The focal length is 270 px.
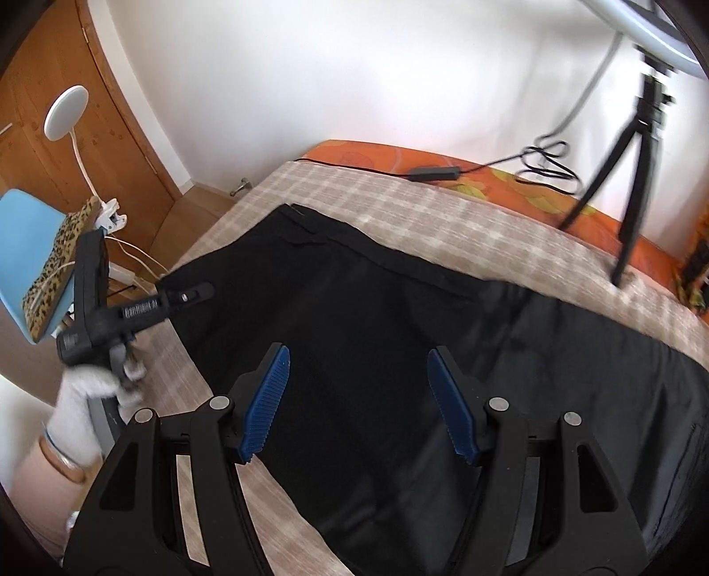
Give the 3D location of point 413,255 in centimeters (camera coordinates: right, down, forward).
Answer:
(5.5, -2.5, 24.4)

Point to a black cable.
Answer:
(504, 159)

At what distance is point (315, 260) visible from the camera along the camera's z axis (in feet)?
0.875

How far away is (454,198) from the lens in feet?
0.936

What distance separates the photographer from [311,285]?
24.8 cm

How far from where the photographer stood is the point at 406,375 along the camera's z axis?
0.596ft

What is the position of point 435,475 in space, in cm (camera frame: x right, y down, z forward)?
(5.2, 12.0, 13.7)

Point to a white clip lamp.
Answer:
(67, 113)

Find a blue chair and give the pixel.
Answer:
(22, 231)

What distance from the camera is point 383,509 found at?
0.129m

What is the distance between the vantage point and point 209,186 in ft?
3.934

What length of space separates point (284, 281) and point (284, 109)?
0.434 meters

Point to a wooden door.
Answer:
(67, 67)

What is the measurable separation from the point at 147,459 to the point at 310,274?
0.220 m

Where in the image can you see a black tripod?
[643, 173]

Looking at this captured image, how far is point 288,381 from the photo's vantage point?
0.650ft

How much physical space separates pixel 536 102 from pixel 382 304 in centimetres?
28.5

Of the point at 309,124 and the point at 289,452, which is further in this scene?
the point at 309,124

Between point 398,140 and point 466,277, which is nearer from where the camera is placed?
point 466,277

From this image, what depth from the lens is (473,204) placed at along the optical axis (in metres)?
0.274

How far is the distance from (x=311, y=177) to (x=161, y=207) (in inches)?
52.66

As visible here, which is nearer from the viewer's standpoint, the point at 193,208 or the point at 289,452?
the point at 289,452
